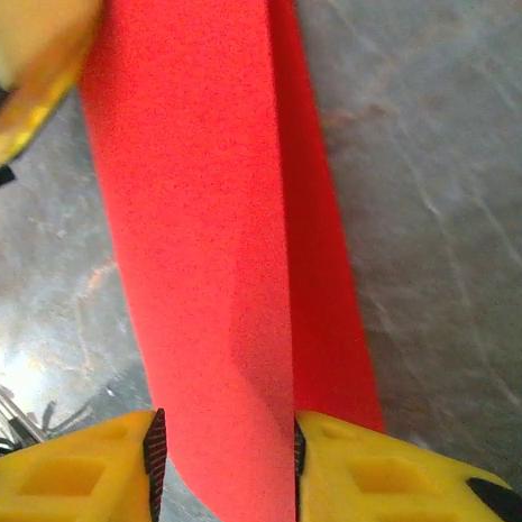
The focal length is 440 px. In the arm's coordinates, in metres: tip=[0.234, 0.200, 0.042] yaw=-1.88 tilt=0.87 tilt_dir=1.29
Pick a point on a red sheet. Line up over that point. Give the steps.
Red sheet: at (238, 291)
Going straight down, the gripper lands at: (299, 381)
Error right in the image ≈ -0.023 m
Error up in the image ≈ 0.016 m
Image right, in the arm's axes = (cos(yaw), sin(yaw)) = (cos(-1.88), sin(-1.88)) = (-0.304, -0.953)
Image up, in the arm's axes = (-sin(yaw), cos(yaw)) = (0.953, -0.304)
Move = error right · image right + error up · image up = -0.023 · (-0.304, -0.953) + 0.016 · (0.953, -0.304) = (0.022, 0.017) m
New position = tip + move = (0.234, 0.200) + (0.022, 0.017) = (0.256, 0.217) m
Distance to move = √(0.022² + 0.017²) = 0.028 m
Lined up already (within 0.02 m)? 0.028 ≥ 0.02, so no
